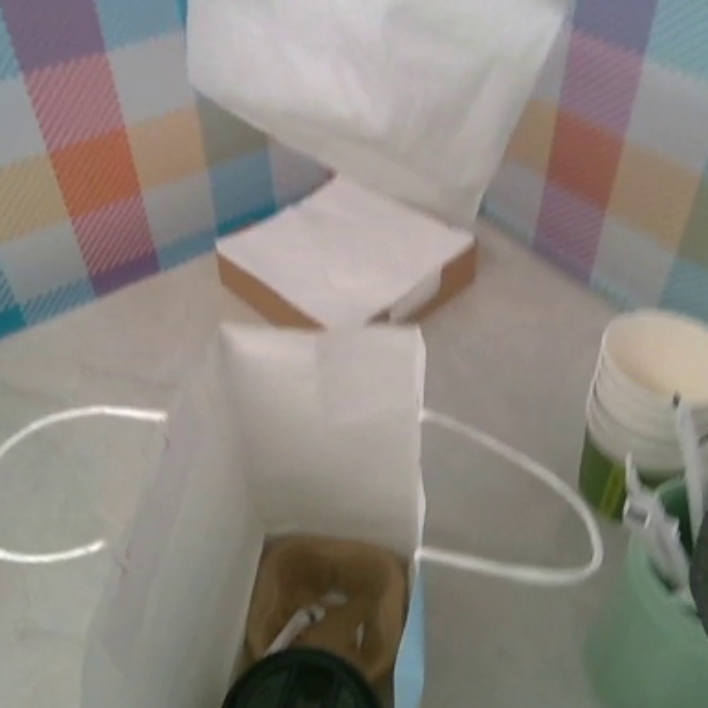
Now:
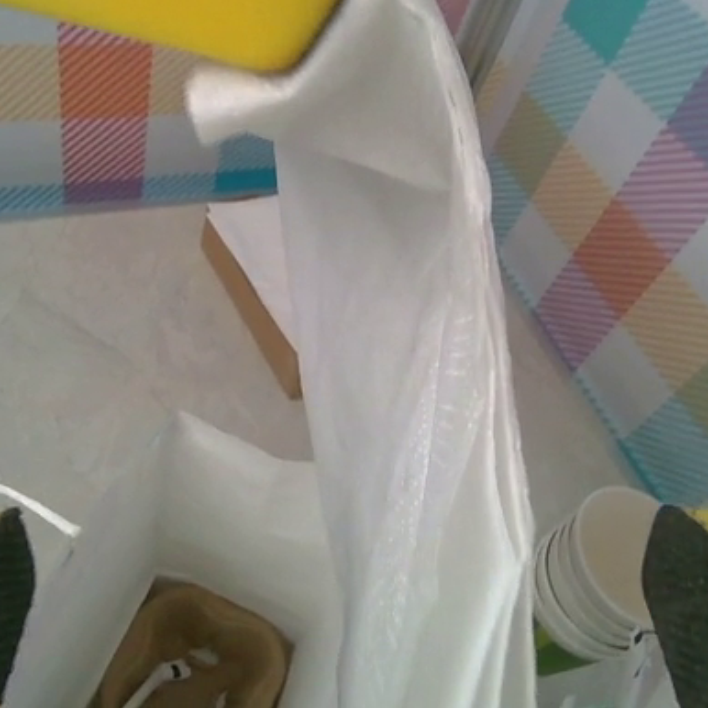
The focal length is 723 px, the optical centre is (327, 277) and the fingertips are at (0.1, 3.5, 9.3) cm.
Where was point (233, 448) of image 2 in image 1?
[273, 340]
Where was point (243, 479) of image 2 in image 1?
[293, 371]
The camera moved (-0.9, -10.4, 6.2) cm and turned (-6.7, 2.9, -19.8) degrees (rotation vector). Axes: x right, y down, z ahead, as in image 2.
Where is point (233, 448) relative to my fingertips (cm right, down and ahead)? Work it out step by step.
Same point in image 1: (273, 340)
Lens distortion: small
With the camera's turn undone = (273, 340) rotated by (6.7, -2.9, 19.8) degrees = (233, 229)
Disparity in y = 229 - 448 = -219 px
Pixels from centre = 229 - 277 = -48 px
Depth = (focal length * move down - pixels from centre * move ahead) / disparity = (723 * (-10.4) - (-48) * 6.2) / (-219) = (-7519.2 - (-297.6)) / (-219) = -7221.6 / (-219) = 33.0 cm
Right of the camera = (x - centre x) * depth / focal length = (233 - 327) * 33.0 / 723 = -4.3 cm
Down from the camera = (y - centre y) * depth / focal length = (448 - 277) * 33.0 / 723 = 7.8 cm
From the fingertips = (right, down, depth) - fingertips = (-4.3, 7.8, 33.0) - (0.1, 3.5, 9.3) = (-4.4, 4.3, 23.7) cm
Between the fingers? no
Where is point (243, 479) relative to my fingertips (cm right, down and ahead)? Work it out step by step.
Same point in image 1: (293, 371)
Lens distortion: small
With the camera's turn undone = (293, 371) rotated by (6.7, -2.9, 19.8) degrees = (242, 265)
Disparity in y = 265 - 479 = -214 px
Pixels from centre = 265 - 277 = -12 px
Depth = (focal length * move down - pixels from centre * move ahead) / disparity = (723 * (-10.4) - (-12) * 6.2) / (-214) = (-7519.2 - (-74.4)) / (-214) = -7444.8 / (-214) = 34.8 cm
Right of the camera = (x - centre x) * depth / focal length = (243 - 327) * 34.8 / 723 = -4.0 cm
Down from the camera = (y - centre y) * depth / focal length = (479 - 277) * 34.8 / 723 = 9.7 cm
From the fingertips = (right, down, depth) - fingertips = (-4.0, 9.7, 34.8) - (0.1, 3.5, 9.3) = (-4.1, 6.2, 25.5) cm
Between the fingers? no
